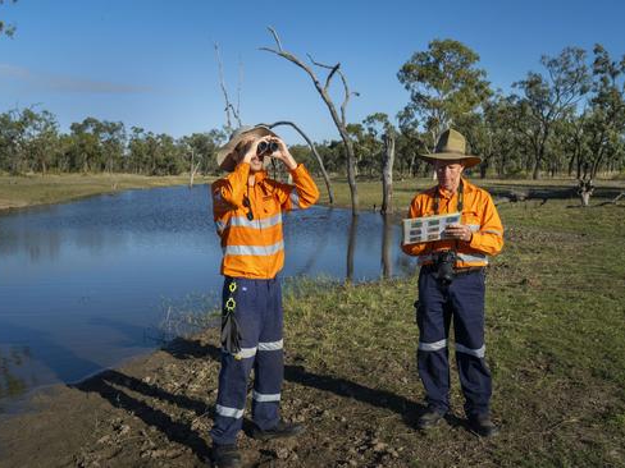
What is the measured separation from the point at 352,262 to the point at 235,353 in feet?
35.6

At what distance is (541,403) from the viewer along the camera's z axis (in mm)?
4817

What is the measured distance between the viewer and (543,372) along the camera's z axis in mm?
5511

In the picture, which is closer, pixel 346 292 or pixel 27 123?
pixel 346 292

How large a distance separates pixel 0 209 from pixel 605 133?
140ft

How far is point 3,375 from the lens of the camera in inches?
265

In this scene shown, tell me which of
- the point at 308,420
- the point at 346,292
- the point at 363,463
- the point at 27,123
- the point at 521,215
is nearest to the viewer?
the point at 363,463

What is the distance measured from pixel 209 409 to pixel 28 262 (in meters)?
11.9

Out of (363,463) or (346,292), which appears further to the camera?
(346,292)

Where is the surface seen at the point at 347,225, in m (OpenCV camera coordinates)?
(1.46, -0.34, 23.49)

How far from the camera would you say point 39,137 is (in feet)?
255

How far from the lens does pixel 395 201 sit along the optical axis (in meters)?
33.7

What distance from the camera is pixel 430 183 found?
50.7 meters

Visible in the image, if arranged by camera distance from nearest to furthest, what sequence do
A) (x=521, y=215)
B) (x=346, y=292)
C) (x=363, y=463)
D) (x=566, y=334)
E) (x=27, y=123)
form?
1. (x=363, y=463)
2. (x=566, y=334)
3. (x=346, y=292)
4. (x=521, y=215)
5. (x=27, y=123)

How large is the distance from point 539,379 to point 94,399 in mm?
4372

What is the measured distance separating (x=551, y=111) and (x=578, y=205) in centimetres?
3856

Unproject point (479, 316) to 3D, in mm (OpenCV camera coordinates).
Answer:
(1288, 636, 4360)

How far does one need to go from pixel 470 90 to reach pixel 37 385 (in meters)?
53.0

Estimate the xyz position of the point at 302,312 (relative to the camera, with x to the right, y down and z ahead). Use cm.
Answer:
(-14, 114, 822)

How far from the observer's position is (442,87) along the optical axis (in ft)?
176

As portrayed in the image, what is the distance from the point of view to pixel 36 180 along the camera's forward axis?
2386 inches

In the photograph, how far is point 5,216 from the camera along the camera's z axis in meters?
28.5

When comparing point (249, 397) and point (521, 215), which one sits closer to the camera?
point (249, 397)
